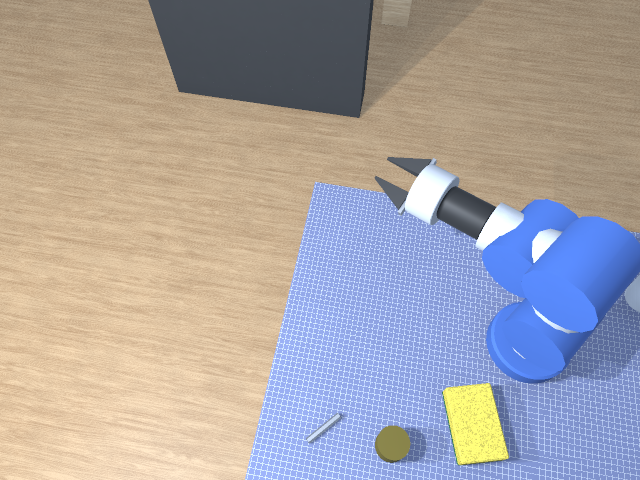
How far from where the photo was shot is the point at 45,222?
6.005 feet

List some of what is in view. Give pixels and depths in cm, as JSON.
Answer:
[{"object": "cylinder", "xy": [392, 444], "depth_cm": 74.8}, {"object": "sponge", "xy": [474, 424], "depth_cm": 76.8}]

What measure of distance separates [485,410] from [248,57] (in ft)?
4.97

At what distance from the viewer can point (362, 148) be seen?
197.9 cm

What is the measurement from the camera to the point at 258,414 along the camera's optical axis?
1.52 meters

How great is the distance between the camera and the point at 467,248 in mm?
939

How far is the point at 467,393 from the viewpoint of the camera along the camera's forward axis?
0.79 m

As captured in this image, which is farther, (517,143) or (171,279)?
(517,143)

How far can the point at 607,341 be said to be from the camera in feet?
2.81

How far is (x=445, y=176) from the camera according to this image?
76.4 centimetres

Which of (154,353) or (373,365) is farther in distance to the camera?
(154,353)

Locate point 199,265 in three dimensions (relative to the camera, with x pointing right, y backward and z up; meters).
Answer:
(-0.405, -1.750, -0.086)

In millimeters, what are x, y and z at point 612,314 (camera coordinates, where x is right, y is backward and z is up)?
(494, -879, -126)

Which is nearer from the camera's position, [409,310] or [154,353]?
[409,310]

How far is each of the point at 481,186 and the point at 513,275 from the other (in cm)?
124.2

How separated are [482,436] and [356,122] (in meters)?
1.48

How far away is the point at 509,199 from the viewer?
6.133ft

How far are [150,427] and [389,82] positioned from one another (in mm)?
1555
